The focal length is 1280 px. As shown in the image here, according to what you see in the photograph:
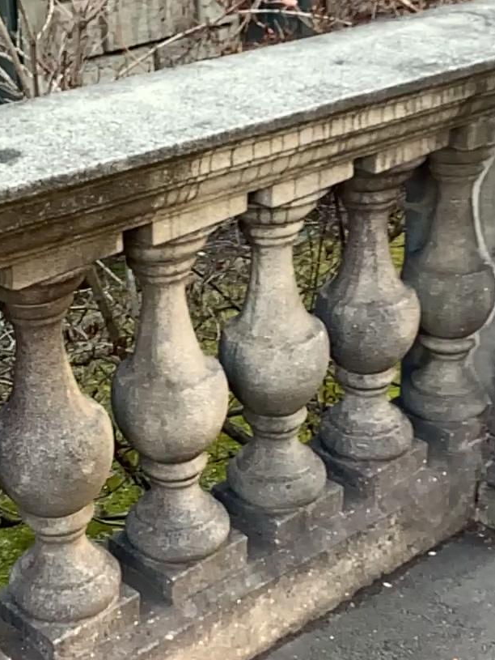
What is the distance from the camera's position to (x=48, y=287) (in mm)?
1855

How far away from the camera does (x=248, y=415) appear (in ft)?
7.68

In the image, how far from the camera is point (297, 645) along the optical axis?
7.94 ft

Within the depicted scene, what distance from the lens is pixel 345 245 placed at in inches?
95.1

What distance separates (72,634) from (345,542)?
0.63 meters

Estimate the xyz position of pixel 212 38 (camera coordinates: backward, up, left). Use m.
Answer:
(-2.84, 0.65, 0.08)

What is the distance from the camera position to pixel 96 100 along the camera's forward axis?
74.0 inches

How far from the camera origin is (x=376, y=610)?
253 centimetres

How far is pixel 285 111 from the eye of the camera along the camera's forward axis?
76.2 inches

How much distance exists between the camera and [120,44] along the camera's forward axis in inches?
110

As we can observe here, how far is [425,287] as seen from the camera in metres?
2.63

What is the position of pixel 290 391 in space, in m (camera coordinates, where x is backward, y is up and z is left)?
(-2.33, -0.11, -0.08)

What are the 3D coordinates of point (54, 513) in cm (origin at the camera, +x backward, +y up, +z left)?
(-200, -29, 30)
